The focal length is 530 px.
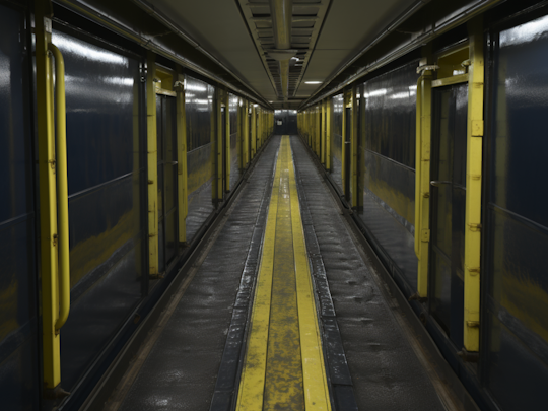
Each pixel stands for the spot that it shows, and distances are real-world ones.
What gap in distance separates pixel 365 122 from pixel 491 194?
19.0 ft

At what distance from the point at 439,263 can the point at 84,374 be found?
3.24 m

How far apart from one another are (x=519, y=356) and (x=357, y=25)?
12.0 ft

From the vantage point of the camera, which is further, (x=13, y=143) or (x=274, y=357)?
(x=274, y=357)

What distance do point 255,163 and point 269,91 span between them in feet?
15.8

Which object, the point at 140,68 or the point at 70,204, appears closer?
the point at 70,204

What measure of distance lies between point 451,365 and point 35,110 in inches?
141

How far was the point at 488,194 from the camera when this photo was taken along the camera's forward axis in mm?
3531

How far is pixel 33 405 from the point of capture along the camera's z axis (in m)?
2.96

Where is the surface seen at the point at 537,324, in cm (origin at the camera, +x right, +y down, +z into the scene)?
(142, 64, 284)

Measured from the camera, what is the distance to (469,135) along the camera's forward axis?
359cm

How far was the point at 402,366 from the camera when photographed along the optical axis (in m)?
4.54

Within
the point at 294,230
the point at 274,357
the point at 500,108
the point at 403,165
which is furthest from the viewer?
the point at 294,230

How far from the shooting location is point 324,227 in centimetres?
1024

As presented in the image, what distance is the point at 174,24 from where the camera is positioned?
5.07m

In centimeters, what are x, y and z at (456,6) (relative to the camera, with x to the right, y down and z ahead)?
(125, -137, 362)

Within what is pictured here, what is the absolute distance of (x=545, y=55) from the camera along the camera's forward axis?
2693 mm

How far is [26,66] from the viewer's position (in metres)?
2.77

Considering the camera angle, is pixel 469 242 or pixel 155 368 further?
pixel 155 368

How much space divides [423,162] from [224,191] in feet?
26.1

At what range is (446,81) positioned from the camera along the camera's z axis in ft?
14.3

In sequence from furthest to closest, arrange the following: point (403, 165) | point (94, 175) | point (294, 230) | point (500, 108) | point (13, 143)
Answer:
point (294, 230)
point (403, 165)
point (94, 175)
point (500, 108)
point (13, 143)

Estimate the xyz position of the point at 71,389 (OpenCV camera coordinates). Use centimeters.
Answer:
(-133, 121, 349)
